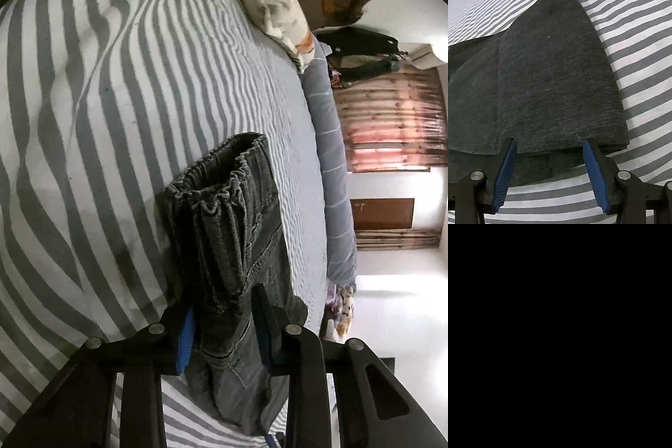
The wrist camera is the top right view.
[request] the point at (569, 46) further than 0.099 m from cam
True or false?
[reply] True.
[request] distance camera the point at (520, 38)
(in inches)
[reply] 8.2 in.
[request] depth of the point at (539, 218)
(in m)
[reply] 0.146 m.
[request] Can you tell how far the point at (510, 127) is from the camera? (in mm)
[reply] 176 mm.
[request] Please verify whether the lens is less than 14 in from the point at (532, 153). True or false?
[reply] True.
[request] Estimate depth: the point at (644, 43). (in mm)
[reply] 143 mm.
